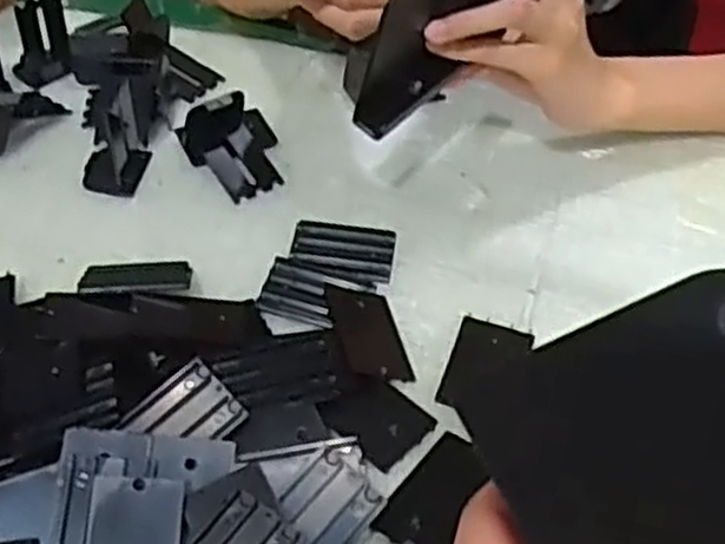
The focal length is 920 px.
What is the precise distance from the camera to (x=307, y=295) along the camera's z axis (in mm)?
472

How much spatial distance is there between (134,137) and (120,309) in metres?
0.133

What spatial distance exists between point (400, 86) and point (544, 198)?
0.119 metres

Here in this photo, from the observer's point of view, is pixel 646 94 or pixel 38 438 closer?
pixel 38 438

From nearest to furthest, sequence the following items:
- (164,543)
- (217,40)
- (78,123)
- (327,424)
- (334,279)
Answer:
(164,543)
(327,424)
(334,279)
(78,123)
(217,40)

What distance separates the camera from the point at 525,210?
0.526 metres

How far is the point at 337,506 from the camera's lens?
1.263ft

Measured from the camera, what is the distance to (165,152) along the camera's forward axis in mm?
545

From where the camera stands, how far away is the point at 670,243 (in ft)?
1.669

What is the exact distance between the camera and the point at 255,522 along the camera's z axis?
36.1 cm

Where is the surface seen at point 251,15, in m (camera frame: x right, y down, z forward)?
(-0.081, -0.186, 0.661)

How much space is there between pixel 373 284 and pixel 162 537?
0.584ft

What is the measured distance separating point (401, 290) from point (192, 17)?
12.02 inches

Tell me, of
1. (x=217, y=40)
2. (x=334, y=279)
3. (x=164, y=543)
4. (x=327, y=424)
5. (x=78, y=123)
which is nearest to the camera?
(x=164, y=543)

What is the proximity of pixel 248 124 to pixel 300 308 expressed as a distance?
146mm

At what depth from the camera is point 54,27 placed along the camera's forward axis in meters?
0.584

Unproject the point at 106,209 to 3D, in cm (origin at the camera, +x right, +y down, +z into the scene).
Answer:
(-14.5, -3.5, 51.3)

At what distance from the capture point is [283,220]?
0.514 metres

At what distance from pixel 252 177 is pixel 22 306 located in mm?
152

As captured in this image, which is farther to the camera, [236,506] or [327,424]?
[327,424]

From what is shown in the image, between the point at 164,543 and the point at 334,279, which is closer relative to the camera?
the point at 164,543

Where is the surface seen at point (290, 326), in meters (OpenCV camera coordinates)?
(-0.036, 0.026, 0.450)

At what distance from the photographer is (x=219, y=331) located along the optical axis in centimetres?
43.6
